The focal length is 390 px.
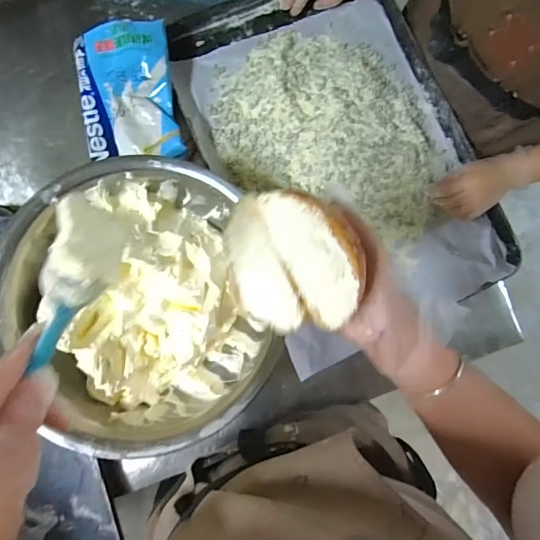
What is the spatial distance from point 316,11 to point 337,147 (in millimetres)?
261

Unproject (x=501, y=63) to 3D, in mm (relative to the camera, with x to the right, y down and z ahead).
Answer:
(309, -276, 500)

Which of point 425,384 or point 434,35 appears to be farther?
point 434,35

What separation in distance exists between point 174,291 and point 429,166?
45.9cm

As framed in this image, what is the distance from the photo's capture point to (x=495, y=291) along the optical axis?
63.7 centimetres

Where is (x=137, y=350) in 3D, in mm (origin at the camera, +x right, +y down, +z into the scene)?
(-182, 111, 548)

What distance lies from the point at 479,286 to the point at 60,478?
0.69 metres

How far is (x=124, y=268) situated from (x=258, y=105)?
0.34 metres

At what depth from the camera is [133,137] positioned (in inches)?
23.83

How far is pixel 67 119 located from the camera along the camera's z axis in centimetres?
64.0

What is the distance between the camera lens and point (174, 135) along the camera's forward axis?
0.60 metres

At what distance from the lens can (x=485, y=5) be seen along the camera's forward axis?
18.67 inches

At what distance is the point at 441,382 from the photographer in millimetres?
340

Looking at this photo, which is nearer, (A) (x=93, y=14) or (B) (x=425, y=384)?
(B) (x=425, y=384)

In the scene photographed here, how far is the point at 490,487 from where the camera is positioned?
13.75 inches

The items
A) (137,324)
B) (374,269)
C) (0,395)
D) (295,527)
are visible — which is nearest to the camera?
(0,395)

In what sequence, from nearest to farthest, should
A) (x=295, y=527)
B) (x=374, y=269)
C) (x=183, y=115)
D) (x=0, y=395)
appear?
(x=0, y=395) → (x=295, y=527) → (x=374, y=269) → (x=183, y=115)

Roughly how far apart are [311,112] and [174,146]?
226 mm

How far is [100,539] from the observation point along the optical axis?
580 mm

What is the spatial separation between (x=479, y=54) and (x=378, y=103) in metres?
0.16

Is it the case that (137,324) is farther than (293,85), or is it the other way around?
(293,85)

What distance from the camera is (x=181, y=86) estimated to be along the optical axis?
63.7 cm

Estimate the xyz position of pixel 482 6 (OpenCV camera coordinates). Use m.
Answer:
(0.270, -0.335, 0.479)
